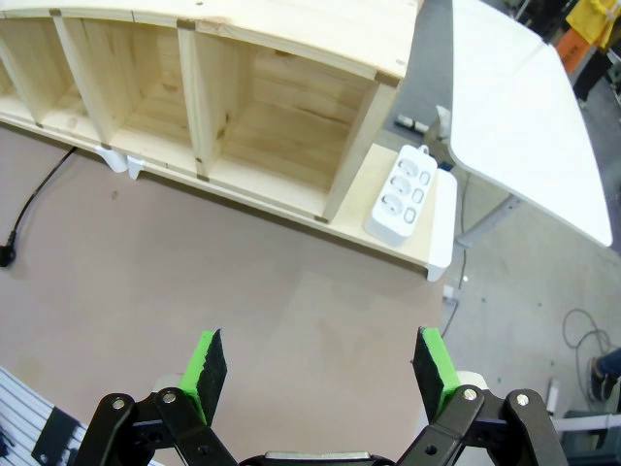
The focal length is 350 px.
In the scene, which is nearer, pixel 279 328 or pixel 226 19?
pixel 226 19

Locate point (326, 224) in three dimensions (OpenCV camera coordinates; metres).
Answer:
(0.023, -0.023, 0.527)

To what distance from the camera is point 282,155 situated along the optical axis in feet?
1.78

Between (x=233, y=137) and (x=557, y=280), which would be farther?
(x=557, y=280)

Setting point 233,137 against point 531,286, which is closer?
point 233,137

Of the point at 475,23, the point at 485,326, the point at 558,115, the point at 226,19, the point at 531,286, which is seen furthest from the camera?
the point at 531,286

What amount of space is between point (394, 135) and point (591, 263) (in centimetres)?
166.7

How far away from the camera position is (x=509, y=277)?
1713 millimetres

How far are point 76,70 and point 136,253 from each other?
11.51 inches

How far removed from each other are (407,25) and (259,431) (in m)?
0.53

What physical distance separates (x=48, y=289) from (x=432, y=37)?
306.7cm

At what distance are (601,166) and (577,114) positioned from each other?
6.930ft

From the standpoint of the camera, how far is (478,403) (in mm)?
83

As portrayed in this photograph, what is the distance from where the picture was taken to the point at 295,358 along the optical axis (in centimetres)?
48.9

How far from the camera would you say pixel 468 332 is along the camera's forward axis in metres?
1.54

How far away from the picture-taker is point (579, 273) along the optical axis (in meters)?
1.84

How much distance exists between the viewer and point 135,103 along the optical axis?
0.53 m

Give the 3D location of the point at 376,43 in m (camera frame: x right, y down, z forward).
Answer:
(0.060, -0.179, 0.282)

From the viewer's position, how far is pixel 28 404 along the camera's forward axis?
1.555 feet

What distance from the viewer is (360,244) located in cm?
53.8

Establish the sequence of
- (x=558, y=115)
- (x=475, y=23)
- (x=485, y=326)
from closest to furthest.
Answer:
(x=558, y=115) → (x=475, y=23) → (x=485, y=326)

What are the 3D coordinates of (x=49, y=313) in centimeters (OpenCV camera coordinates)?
(-41.0, 11.4, 43.7)

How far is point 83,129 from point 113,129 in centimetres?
7.1
